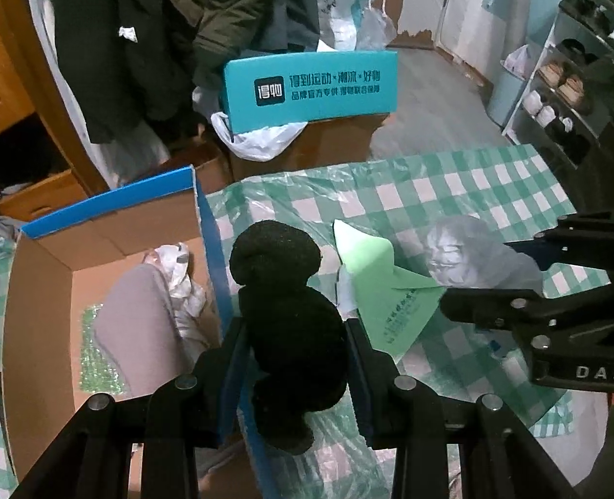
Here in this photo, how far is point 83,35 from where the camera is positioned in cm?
29.7

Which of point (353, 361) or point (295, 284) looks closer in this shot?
point (353, 361)

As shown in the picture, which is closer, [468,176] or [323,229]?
[323,229]

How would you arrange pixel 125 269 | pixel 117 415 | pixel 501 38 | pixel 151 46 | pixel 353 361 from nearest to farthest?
pixel 117 415, pixel 353 361, pixel 125 269, pixel 151 46, pixel 501 38

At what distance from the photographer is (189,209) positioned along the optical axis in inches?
11.41

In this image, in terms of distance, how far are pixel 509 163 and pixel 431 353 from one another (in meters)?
0.375

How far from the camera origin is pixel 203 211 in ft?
0.793

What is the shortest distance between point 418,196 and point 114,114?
537 mm

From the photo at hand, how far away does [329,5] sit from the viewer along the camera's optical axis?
42.4 cm

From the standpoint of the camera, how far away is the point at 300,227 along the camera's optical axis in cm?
34.9

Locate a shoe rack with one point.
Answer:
(578, 80)

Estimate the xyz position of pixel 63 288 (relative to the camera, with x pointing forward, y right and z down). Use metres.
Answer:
(0.282, -0.305, 0.050)

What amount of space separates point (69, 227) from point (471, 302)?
35.7cm

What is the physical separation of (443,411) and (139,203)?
0.954 feet

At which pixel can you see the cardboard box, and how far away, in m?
(46, 290), 0.247 m

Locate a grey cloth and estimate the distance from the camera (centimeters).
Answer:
(134,324), 22.5 centimeters

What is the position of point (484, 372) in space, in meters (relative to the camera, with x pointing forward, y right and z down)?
(0.281, 0.207, 0.141)

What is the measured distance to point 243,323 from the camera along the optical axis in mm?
109

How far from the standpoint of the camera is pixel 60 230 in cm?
24.4

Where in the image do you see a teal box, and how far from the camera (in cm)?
[310, 90], 48.8 cm

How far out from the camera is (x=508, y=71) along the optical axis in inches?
35.82
